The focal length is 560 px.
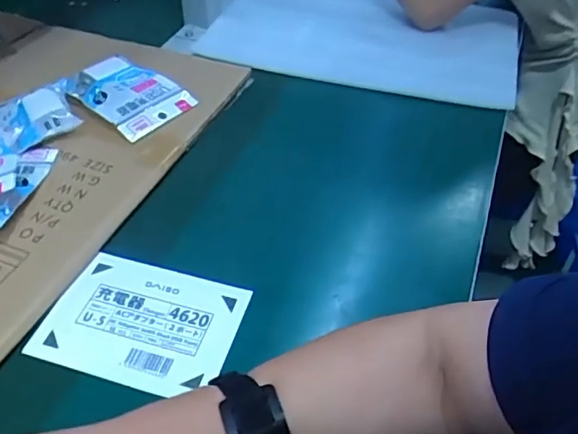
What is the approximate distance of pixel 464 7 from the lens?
0.75 metres

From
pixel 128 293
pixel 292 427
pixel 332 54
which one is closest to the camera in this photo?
pixel 292 427

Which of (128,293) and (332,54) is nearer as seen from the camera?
(128,293)

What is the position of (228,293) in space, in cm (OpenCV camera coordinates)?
(-5.1, 6.4, 46.6)

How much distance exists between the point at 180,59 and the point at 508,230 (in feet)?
2.16

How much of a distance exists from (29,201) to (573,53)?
0.74 meters

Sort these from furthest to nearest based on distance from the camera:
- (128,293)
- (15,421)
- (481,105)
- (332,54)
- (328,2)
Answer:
(328,2), (332,54), (481,105), (128,293), (15,421)

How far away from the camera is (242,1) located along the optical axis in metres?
0.83

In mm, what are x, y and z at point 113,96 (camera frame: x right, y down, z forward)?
(-192, -132, 611)

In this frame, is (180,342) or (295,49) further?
(295,49)

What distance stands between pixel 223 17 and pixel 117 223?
40.7 centimetres

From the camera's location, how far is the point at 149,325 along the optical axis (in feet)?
1.46

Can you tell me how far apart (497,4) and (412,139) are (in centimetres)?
27.8

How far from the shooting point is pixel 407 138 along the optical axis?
66.8 centimetres

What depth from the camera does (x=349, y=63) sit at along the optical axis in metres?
0.71

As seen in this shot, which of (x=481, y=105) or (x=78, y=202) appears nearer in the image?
(x=78, y=202)

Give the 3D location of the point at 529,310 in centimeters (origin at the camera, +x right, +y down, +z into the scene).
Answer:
(13.4, 5.2, 31.1)

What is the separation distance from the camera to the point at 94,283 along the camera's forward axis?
47.0cm

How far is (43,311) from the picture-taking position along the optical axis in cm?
44.7

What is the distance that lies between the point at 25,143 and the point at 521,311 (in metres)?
0.50

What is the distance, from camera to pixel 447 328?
0.35 m

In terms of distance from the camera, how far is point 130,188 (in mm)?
540

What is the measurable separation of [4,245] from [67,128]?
0.16 meters
